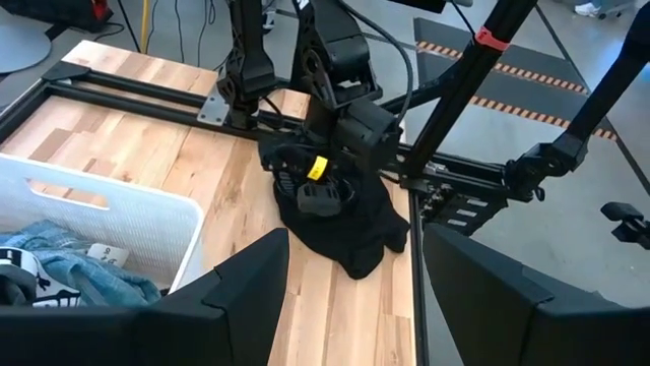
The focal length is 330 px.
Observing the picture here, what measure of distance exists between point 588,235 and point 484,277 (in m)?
2.128

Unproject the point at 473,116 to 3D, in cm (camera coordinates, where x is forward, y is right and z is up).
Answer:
(210.3, 93.7, 44.7)

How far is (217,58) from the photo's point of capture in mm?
1917

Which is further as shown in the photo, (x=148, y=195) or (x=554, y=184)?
(x=554, y=184)

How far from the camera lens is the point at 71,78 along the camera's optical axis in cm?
64.3

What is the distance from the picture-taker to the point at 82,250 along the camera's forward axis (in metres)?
0.364

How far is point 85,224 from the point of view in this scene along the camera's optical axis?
368 millimetres

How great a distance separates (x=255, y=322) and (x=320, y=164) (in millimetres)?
398

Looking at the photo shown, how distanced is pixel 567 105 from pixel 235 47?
2.725m

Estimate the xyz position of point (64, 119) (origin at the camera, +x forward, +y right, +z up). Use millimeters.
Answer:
(600, -485, 123)

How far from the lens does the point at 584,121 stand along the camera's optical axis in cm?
59.5

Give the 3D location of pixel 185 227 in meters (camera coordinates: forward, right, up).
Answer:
(0.350, -0.152, -0.044)

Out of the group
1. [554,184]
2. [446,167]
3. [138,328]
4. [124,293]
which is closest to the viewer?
[138,328]

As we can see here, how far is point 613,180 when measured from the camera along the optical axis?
205.3 cm

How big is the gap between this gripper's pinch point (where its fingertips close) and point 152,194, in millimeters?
279

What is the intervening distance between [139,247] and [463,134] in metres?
1.917

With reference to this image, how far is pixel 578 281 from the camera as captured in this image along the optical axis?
151.4 centimetres

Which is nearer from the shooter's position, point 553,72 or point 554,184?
point 554,184

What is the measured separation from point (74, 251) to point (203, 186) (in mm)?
248

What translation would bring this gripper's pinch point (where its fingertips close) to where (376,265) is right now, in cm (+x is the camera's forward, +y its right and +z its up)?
(44.9, 7.2, -11.6)

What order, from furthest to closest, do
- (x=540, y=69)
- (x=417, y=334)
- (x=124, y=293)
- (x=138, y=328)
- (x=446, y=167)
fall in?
(x=540, y=69)
(x=446, y=167)
(x=417, y=334)
(x=124, y=293)
(x=138, y=328)

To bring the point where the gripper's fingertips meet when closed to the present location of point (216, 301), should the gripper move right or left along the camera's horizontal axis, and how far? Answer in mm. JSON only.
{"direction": "left", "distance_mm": 30}

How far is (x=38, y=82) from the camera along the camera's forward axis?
61.7 centimetres

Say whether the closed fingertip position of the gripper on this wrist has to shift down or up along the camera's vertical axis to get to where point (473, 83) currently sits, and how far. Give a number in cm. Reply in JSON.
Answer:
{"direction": "up", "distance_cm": 18.1}

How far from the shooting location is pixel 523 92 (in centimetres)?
240.1

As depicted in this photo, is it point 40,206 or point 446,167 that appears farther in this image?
point 446,167

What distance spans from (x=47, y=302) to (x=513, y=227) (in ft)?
5.911
